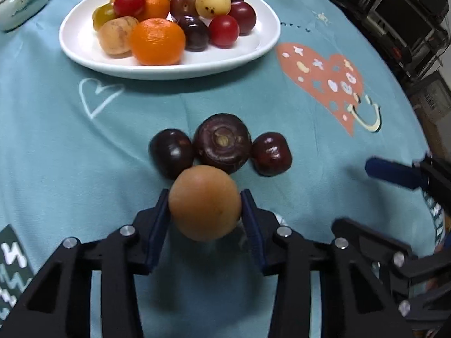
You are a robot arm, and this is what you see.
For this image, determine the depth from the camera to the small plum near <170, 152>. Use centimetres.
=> 12.0 centimetres
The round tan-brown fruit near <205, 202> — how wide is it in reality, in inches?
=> 1.5 inches
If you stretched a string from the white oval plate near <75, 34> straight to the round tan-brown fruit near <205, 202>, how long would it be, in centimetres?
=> 21.7 centimetres
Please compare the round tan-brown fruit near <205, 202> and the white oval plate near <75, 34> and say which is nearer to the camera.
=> the round tan-brown fruit
